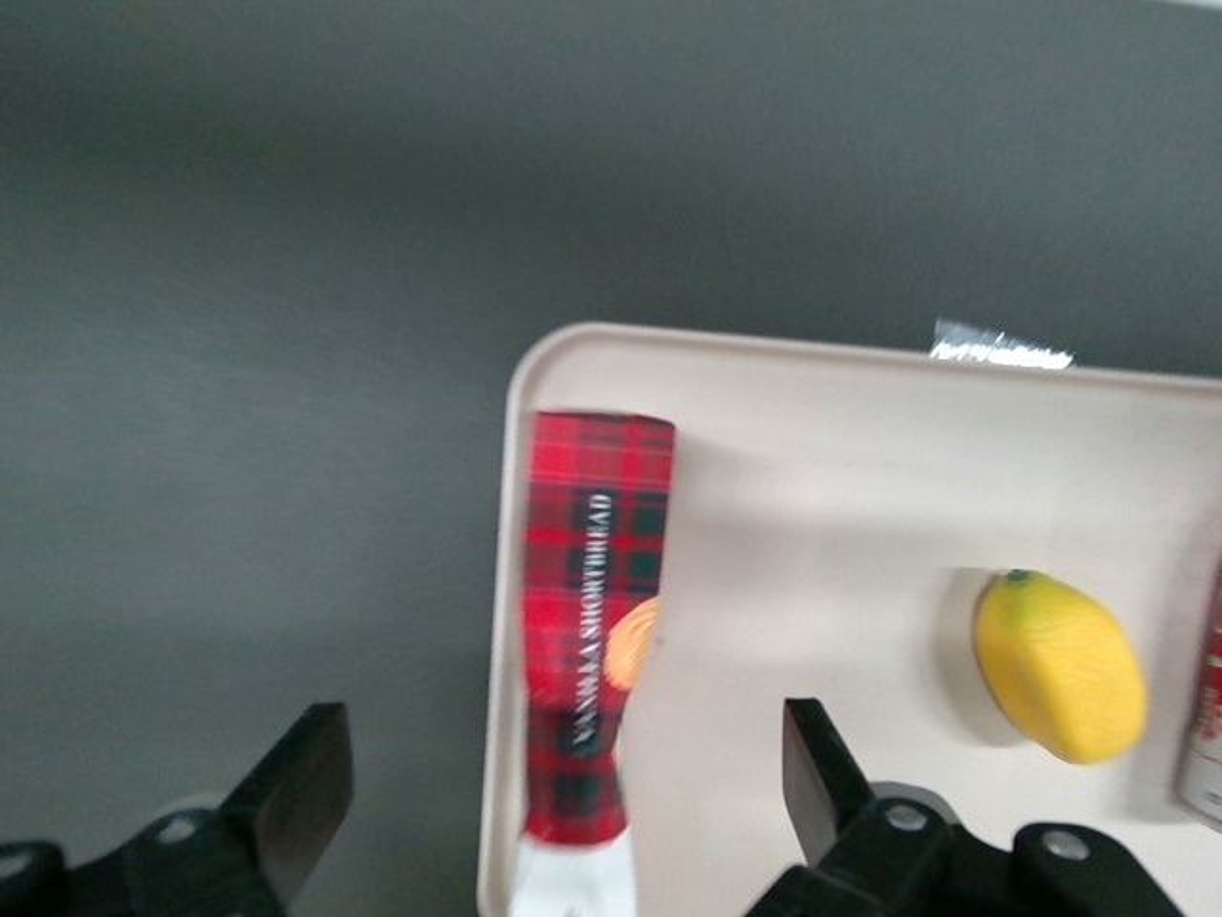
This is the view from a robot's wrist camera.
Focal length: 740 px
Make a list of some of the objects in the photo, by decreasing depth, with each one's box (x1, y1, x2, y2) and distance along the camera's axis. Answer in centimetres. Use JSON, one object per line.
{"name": "clear plastic wrapper", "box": [930, 319, 1075, 371], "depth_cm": 33.1}
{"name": "white tray", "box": [479, 325, 1222, 917], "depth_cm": 32.7}
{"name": "yellow lemon", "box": [974, 569, 1148, 764], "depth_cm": 29.3}
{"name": "red plaid shortbread package", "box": [521, 413, 674, 846], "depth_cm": 20.8}

